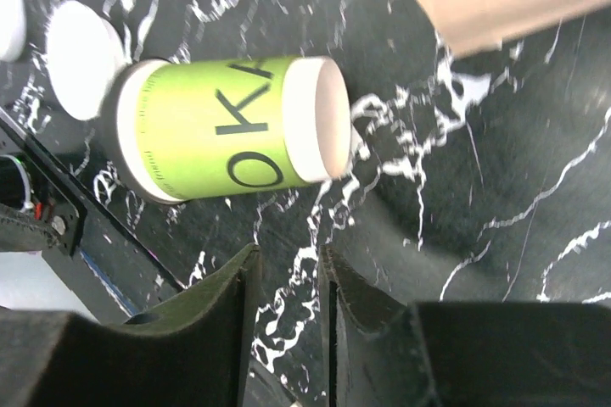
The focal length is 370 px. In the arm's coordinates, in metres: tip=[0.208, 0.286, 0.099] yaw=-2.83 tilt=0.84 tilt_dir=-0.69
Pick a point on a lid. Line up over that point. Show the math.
Lid: at (84, 47)
Going straight down, the gripper lands at: (365, 212)
Error right in the image ≈ -0.246 m
Error up in the image ≈ 0.119 m
Image right, in the arm's axes = (cos(yaw), sin(yaw)) = (cos(-2.83), sin(-2.83)) = (-0.952, -0.307)
Image up, in the arm's axes = (-sin(yaw), cos(yaw)) = (0.307, -0.952)
Move = error right × image right + error up × image up = -0.246 × (-0.952, -0.307) + 0.119 × (0.307, -0.952) = (0.271, -0.038) m
Goal = tip + move = (0.208, 0.286) + (0.271, -0.038) = (0.479, 0.248) m
Distance to move = √(0.271² + (-0.038)²) = 0.274 m
Lined up before the move (within 0.02 m)? 0.274 ≥ 0.02, so no
